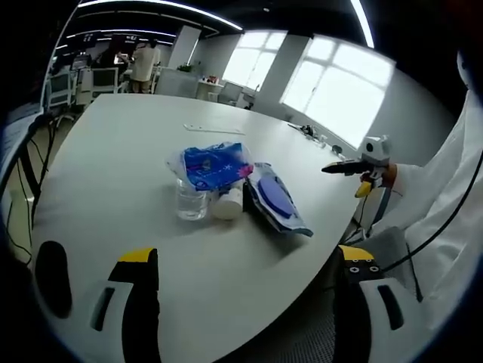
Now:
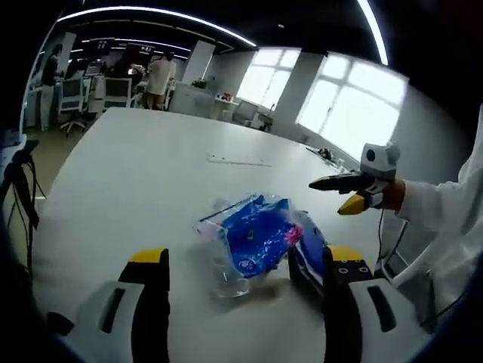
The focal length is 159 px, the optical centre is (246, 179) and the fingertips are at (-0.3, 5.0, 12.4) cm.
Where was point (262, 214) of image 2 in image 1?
[218, 152]
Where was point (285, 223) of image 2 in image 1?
[239, 161]
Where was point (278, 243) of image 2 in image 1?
[229, 172]
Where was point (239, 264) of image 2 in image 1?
[195, 183]
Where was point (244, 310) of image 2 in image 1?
[204, 233]
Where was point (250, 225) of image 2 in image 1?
[206, 156]
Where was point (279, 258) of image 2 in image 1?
[231, 185]
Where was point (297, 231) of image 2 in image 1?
[249, 168]
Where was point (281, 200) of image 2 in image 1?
[235, 144]
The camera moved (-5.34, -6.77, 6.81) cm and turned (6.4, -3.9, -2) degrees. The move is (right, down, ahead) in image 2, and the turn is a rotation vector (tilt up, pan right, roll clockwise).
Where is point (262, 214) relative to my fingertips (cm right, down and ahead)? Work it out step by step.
In image 1: (218, 152)
Lens distortion: small
With the camera's turn undone = (218, 152) rotated by (-6.4, 3.9, 2) degrees = (230, 169)
Shift in y = 169 - 214 = -45 px
Pixels from centre = 169 - 179 = -10 px
Depth = (focal length * move down - pixels from centre * move ahead) / shift = (159 * (-6.77) - (-10) * 6.81) / (-45) = (-1076.43 - (-68.1)) / (-45) = -1008.33 / (-45) = 22.4 cm
Right of the camera = (x - centre x) * depth / focal length = (262 - 246) * 22.4 / 159 = 2.3 cm
Down from the camera = (y - centre y) * depth / focal length = (214 - 179) * 22.4 / 159 = 4.9 cm
Offset = (right, down, depth) - fingertips = (2.3, 4.9, 22.4) - (-0.3, 5.0, 12.4) = (2.6, -0.1, 10.0) cm
Would the fingertips close on that exact spot? no
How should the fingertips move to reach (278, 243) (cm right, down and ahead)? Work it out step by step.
In image 1: (229, 172)
Lens distortion: too large to triangulate
Depth by eye ~ 20.3 cm
Right of the camera ~ 4.3 cm
Down from the camera ~ 8.7 cm
Offset = (right, down, depth) - fingertips = (4.3, 8.7, 20.3) - (-0.3, 5.0, 12.4) = (4.6, 3.7, 7.9) cm
Would the fingertips close on that exact spot? no
